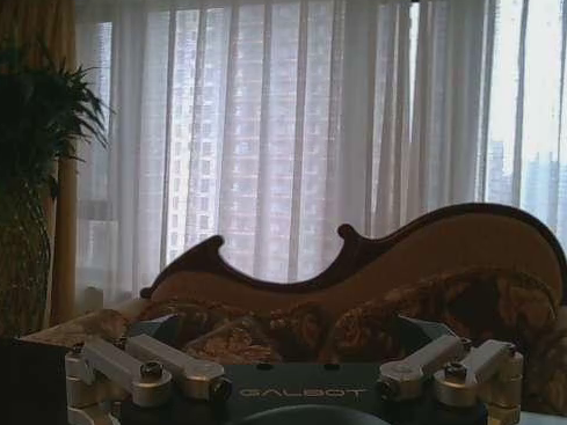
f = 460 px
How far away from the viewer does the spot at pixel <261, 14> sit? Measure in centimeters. The spot at pixel <261, 14> is at a depth of 249.9 centimeters.
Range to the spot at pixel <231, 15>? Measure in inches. The spot at pixel <231, 15> appears at a camera distance of 99.7 inches.
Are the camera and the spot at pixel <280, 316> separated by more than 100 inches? no
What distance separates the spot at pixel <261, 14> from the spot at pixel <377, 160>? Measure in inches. The distance of the spot at pixel <261, 14> from the spot at pixel <377, 160> is about 40.4 inches.
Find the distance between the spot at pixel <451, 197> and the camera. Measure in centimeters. Measured from the camera, the spot at pixel <451, 197> is 232.9 centimeters away.
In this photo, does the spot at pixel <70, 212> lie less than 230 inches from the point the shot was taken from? yes
